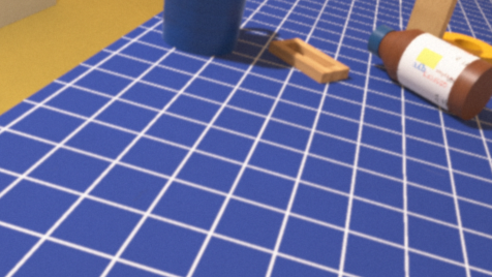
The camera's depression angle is 31 deg.
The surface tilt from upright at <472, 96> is 1 deg.
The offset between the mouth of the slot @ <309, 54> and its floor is 0.3 inches.
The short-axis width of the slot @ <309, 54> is 0.7 inches.
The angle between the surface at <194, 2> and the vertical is 2 deg.
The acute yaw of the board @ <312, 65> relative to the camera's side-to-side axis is 51 deg.
